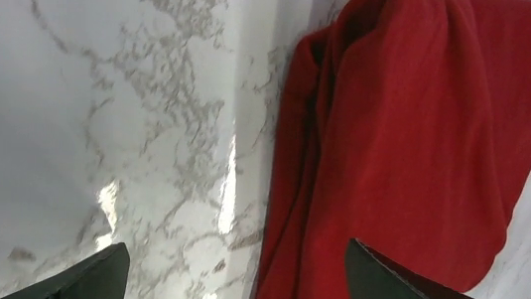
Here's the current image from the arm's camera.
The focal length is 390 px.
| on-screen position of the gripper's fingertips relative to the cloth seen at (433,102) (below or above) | Below. |
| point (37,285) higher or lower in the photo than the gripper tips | Lower. |
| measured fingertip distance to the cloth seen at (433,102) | 5.2 inches. |
